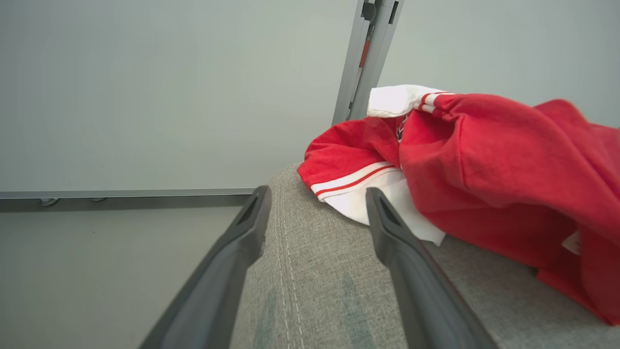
The camera sees the spot at x=214, y=210 at a depth of 24.4 in.
Comparing how far the spot at x=257, y=282 and the spot at x=73, y=118 are from the camera, the nearer is the spot at x=257, y=282.
The spot at x=334, y=34 appears at a camera distance of 16.7 in.
Along the camera's viewing axis, the spot at x=302, y=264 is 6.4 in out.
From the viewpoint of this photo, the spot at x=557, y=324 is 4.7 in away.
In camera coordinates, the spot at x=216, y=115 has a depth of 18.4 in.
